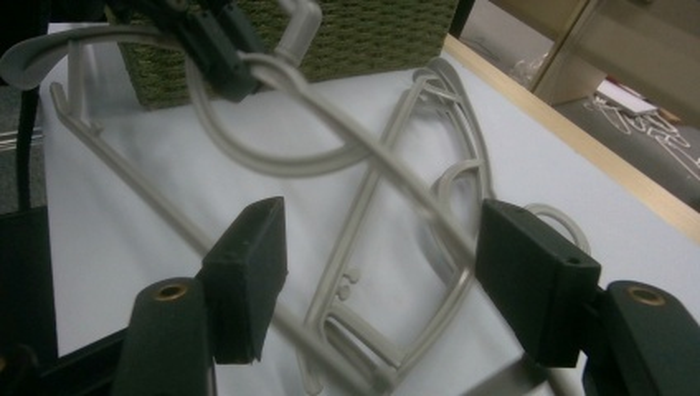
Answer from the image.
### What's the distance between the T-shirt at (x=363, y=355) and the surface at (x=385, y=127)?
I can't spot any T-shirt.

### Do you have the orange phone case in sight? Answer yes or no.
no

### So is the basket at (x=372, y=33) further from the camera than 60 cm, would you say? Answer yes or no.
no

